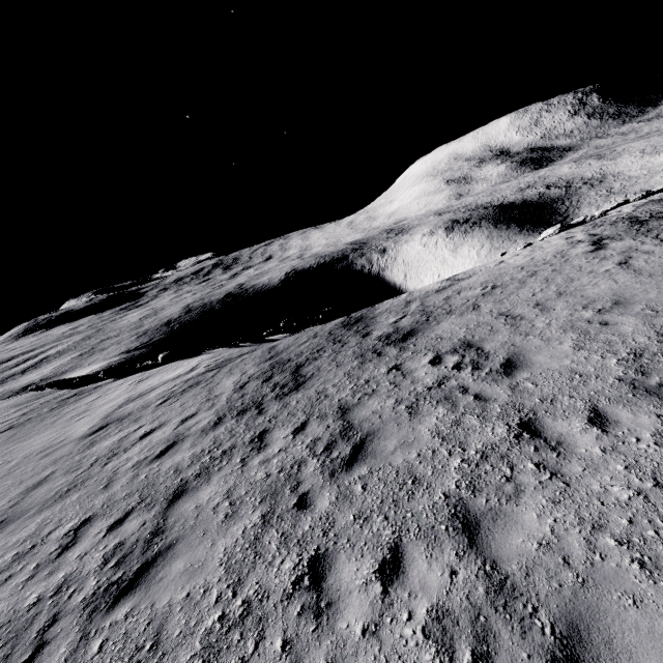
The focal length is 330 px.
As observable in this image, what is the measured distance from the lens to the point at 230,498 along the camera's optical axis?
6.43m

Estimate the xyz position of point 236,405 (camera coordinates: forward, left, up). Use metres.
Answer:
(10.52, 3.01, -2.35)

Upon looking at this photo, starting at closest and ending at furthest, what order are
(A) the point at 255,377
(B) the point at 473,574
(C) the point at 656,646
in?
(C) the point at 656,646 < (B) the point at 473,574 < (A) the point at 255,377

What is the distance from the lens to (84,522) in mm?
7203

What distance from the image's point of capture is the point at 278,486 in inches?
249

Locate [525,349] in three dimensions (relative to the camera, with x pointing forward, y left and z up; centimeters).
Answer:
(820, -480, -45)

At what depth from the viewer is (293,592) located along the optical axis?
4324 mm

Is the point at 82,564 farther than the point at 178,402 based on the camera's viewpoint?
No

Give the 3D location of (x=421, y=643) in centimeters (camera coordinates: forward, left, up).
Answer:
(341, -92, -321)

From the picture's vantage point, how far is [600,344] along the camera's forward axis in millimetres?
7406

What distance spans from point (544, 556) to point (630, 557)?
0.81 metres

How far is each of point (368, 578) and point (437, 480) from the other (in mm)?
1815

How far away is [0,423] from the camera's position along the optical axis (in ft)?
59.7

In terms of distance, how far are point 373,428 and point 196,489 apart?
13.1 ft

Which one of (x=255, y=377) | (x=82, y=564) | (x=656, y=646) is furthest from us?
(x=255, y=377)

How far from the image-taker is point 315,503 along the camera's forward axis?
18.5ft

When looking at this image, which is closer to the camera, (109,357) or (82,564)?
(82,564)

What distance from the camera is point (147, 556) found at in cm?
569

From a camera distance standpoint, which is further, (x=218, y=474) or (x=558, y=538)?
(x=218, y=474)

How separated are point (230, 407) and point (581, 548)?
9062 mm

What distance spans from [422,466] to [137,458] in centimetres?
794

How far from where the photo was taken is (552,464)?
193 inches

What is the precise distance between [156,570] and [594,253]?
17446mm
